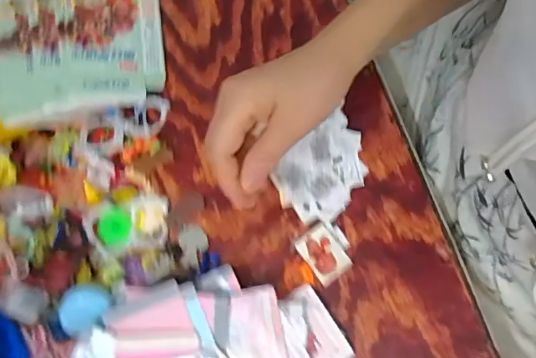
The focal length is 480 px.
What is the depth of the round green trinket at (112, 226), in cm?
40.8
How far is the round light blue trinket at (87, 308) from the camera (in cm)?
37.7
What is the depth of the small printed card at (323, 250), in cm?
40.2
